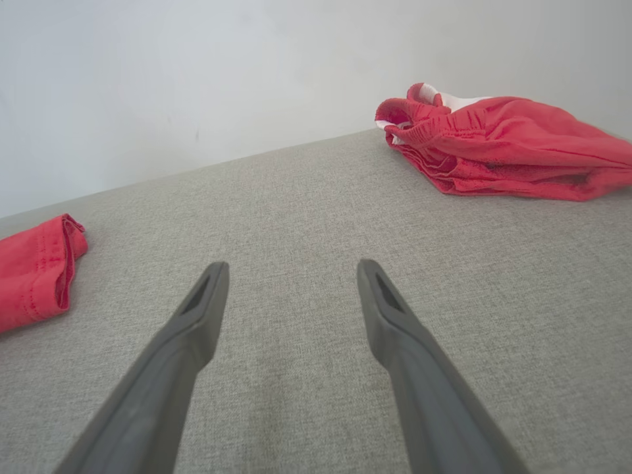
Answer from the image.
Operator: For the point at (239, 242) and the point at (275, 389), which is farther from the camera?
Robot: the point at (239, 242)
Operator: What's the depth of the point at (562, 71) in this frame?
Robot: about 547 mm
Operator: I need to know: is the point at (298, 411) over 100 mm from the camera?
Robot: yep
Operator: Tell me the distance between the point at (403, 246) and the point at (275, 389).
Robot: about 115 mm
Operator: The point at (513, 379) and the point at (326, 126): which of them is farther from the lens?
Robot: the point at (326, 126)
